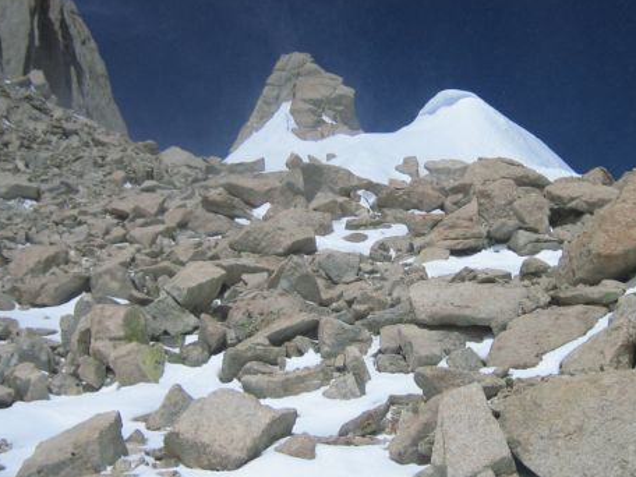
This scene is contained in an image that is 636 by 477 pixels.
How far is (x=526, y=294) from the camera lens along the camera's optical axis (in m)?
10.4

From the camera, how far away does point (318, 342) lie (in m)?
11.0

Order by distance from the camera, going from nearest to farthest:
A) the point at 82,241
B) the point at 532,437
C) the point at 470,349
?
the point at 532,437, the point at 470,349, the point at 82,241

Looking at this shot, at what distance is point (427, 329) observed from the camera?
10440 mm

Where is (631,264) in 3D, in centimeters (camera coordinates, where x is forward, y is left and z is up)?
(988, -405, -33)

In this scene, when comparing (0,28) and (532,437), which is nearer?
(532,437)

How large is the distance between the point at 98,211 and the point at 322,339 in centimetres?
905

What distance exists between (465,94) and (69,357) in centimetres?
2354

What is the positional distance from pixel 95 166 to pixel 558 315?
1634 cm

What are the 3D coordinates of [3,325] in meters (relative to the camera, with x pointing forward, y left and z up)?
(11.70, 4.60, -1.28)

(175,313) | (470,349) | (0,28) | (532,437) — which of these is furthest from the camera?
(0,28)

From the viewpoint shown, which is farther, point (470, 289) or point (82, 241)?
point (82, 241)

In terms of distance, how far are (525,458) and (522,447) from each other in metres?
0.12

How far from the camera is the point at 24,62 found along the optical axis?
36.5m

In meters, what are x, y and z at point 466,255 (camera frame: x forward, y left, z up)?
(13.76, -2.65, -0.31)

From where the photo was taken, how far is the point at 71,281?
519 inches

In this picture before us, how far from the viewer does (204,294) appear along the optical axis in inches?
481

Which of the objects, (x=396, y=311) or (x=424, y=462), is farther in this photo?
(x=396, y=311)

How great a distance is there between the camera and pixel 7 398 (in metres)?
9.43

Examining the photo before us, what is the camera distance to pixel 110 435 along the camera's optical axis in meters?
7.95

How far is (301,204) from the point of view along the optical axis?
19.0 metres

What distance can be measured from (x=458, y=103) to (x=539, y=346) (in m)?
23.2

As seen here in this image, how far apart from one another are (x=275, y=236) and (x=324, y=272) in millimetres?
1568
